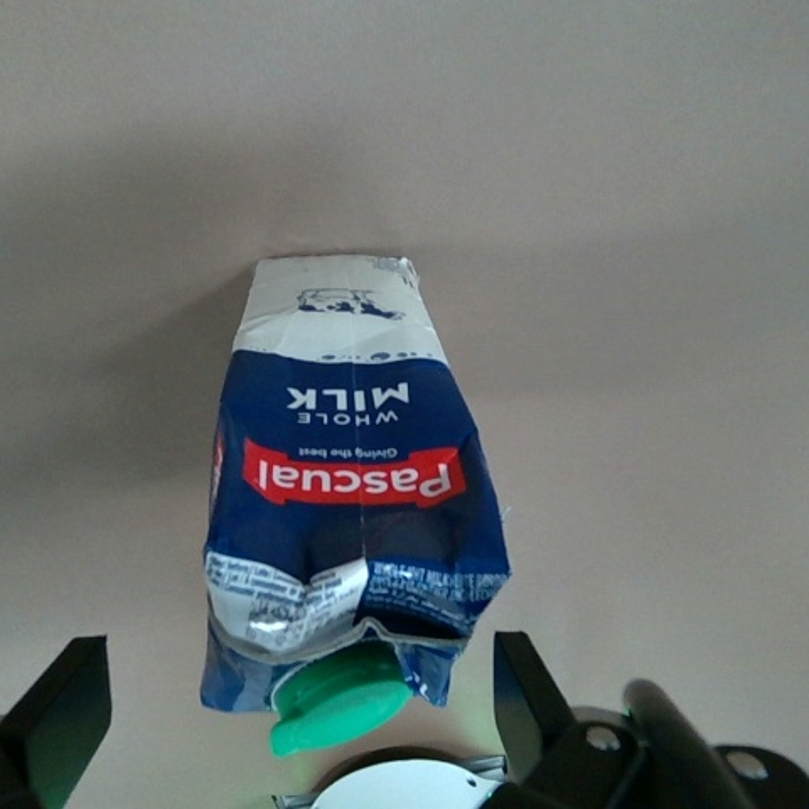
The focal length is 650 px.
Edge to edge, how wide is the green cap at x=349, y=691? No need to be exact. It's about 3 cm across.
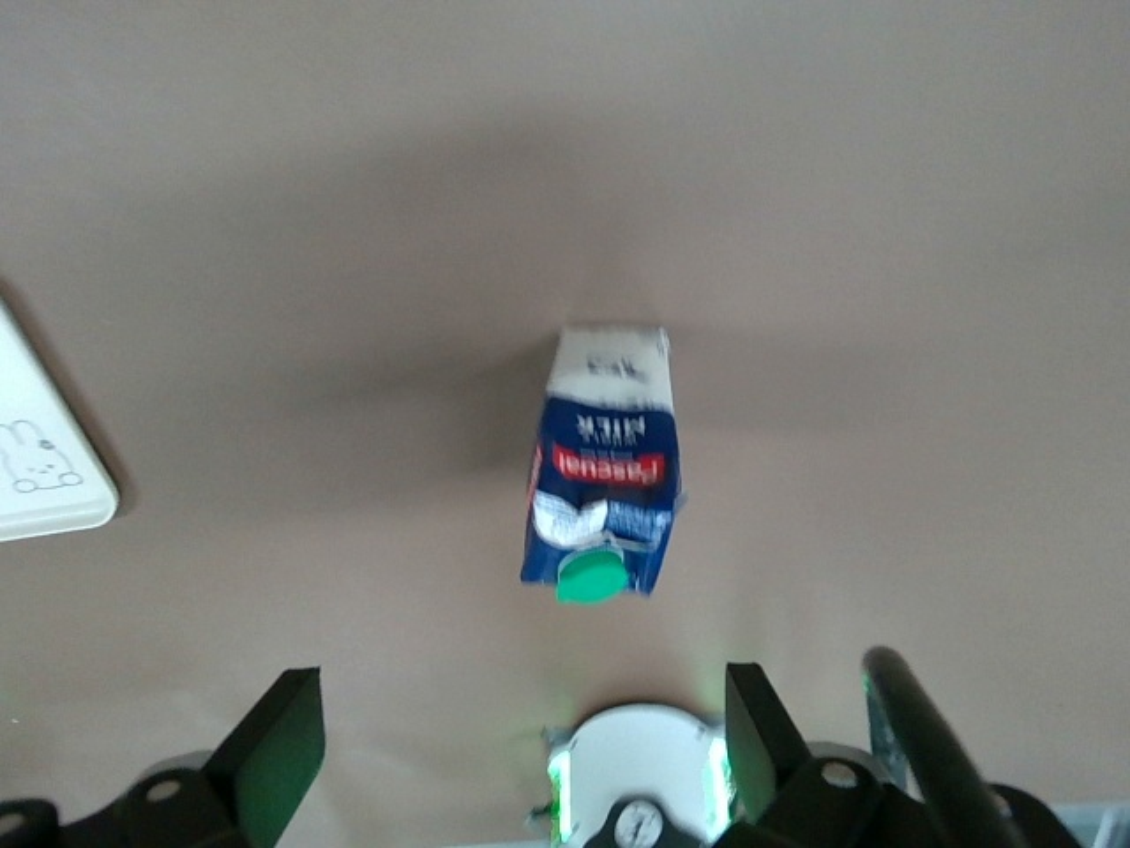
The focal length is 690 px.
Edge to edge, how wide is the blue milk carton at x=606, y=454? No need to be exact. It's about 7 cm across.
